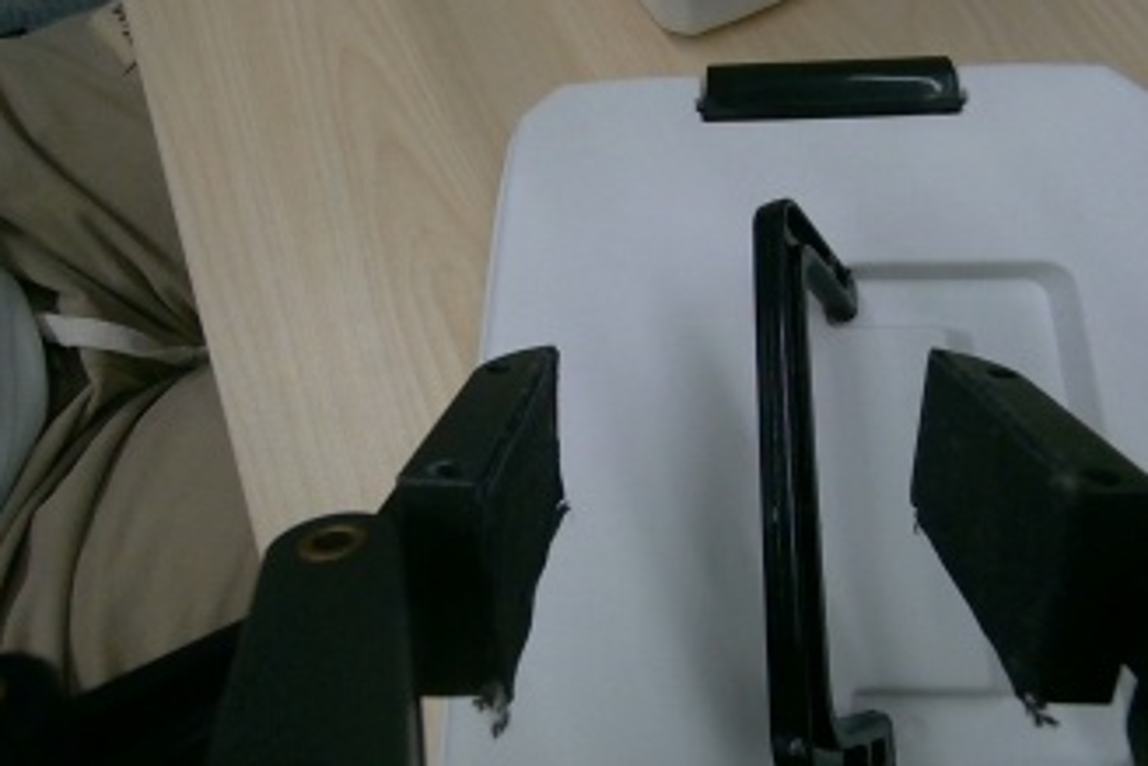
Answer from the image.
compared to the black clip, is the black handle closer to or farther from the camera?
Options: closer | farther
Answer: closer
Compared to the black handle, which way vertically is the black clip in the image, down or up?
Options: up | down
Answer: up
Is the black clip too big across to fit between gripper fingers set to 0.03m?
Options: Yes | No
Answer: No
